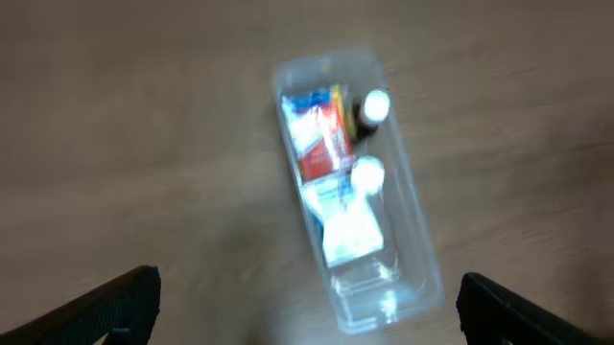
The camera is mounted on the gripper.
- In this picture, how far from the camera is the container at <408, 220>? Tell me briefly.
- The container at <408, 220> is at a depth of 0.466 m.
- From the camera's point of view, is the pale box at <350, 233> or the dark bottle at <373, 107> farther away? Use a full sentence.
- Of the pair the dark bottle at <373, 107> and the pale box at <350, 233>, the one farther out is the pale box.
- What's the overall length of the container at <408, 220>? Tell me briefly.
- Physically, the container at <408, 220> is about 0.412 m in length.
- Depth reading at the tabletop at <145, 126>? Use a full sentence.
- The camera is separated from the tabletop at <145, 126> by 0.452 m.
